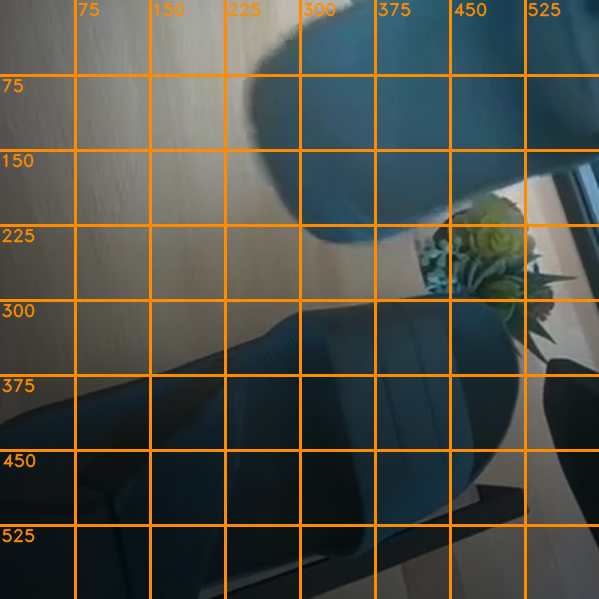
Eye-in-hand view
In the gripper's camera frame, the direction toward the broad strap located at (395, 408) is down.
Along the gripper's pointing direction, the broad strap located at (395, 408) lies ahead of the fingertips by 3.5 inches.
